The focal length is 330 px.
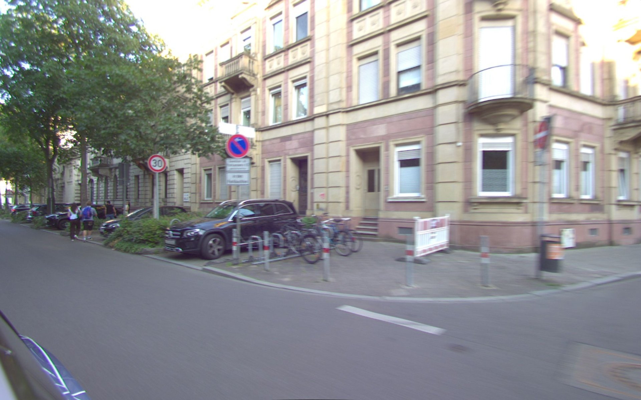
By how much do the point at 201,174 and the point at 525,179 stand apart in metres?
17.2

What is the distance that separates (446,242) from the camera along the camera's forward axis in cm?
978

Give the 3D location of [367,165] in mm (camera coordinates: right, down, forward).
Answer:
(2107, -1334, 13556)

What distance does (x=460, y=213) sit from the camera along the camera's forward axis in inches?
405

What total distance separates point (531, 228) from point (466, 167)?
2.57 m

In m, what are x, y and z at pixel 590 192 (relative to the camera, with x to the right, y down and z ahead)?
(9.98, -0.22, 12.10)

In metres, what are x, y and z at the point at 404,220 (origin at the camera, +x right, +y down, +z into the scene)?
(3.09, 0.73, 11.52)

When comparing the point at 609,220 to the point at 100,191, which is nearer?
the point at 609,220

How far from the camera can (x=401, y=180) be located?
39.4 feet

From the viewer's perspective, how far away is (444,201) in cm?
1055

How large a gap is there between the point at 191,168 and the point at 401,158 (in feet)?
48.2

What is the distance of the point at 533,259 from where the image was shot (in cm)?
884

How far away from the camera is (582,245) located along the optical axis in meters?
11.1

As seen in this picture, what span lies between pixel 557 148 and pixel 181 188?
2132cm

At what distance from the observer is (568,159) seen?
1127 cm

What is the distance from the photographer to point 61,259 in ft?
31.3

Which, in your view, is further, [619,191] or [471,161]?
[619,191]

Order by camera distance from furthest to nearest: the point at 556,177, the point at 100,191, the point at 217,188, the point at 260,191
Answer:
the point at 100,191
the point at 217,188
the point at 260,191
the point at 556,177

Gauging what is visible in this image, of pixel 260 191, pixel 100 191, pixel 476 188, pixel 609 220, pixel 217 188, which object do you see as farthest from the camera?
pixel 100 191

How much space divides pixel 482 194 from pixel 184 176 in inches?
713

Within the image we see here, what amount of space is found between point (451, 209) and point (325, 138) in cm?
589

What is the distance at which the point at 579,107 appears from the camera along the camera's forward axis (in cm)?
1145

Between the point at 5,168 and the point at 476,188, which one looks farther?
the point at 5,168
